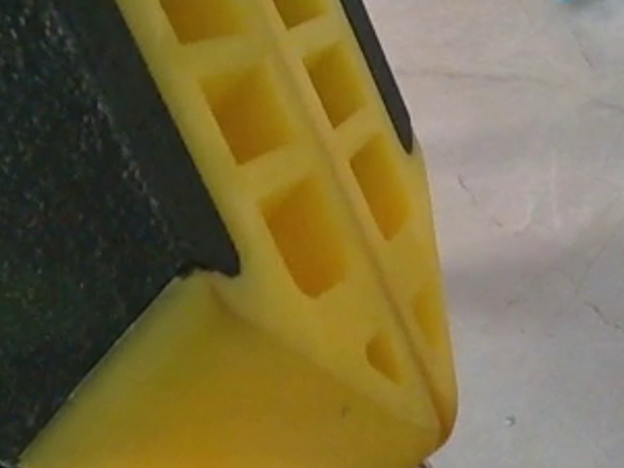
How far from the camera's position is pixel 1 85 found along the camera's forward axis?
0.06 meters

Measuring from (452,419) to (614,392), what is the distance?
251 millimetres

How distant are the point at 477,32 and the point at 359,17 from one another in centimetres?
43.6

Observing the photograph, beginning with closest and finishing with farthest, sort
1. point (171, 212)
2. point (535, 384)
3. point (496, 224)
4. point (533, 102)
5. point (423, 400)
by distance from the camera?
point (171, 212)
point (423, 400)
point (535, 384)
point (496, 224)
point (533, 102)

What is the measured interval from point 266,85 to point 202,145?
14 mm

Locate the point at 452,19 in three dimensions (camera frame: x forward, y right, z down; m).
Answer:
(0.538, 0.091, -0.137)

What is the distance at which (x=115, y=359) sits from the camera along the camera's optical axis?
0.220 ft

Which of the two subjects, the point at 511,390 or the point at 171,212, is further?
the point at 511,390

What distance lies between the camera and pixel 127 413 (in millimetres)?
71

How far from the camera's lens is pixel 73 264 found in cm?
6.5

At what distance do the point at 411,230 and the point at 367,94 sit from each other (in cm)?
1.6

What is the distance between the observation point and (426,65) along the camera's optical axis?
20.30 inches

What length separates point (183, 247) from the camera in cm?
6.1

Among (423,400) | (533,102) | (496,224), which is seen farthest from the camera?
(533,102)

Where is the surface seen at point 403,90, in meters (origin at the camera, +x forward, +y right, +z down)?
(0.506, 0.056, -0.087)

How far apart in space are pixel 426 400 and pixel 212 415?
24 mm

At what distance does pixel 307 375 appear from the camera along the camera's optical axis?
0.07m

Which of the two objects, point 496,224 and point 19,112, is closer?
point 19,112

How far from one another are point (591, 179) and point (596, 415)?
0.13m

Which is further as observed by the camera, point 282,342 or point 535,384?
point 535,384

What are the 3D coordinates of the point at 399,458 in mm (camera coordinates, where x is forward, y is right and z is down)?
(84, 9, 24)

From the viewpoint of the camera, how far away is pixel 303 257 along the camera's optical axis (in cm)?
7.9

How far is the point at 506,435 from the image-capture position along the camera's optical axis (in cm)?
31.9
